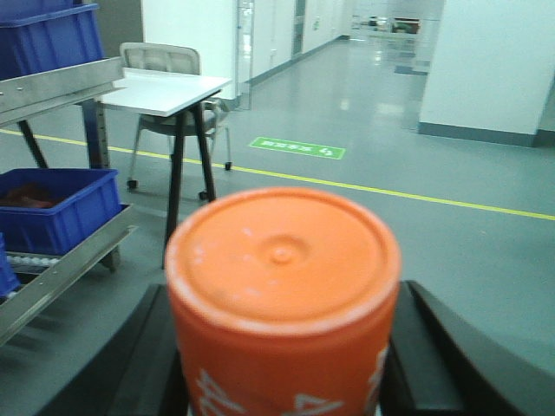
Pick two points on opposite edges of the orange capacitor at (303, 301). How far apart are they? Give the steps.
True size ≈ 4.0 cm
Edges: (170, 301), (395, 301)
Size in pixels = 395 − 170 = 225 px
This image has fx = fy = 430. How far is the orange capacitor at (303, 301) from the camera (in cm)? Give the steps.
Depth = focal length × true size ÷ size in pixels = 430 × 4.0 ÷ 225 = 7.6 cm
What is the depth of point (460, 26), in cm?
322.9
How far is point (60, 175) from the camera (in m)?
1.536
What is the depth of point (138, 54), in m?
2.119
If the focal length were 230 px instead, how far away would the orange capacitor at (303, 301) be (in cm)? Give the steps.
Depth = focal length × true size ÷ size in pixels = 230 × 4.0 ÷ 225 = 4.1 cm
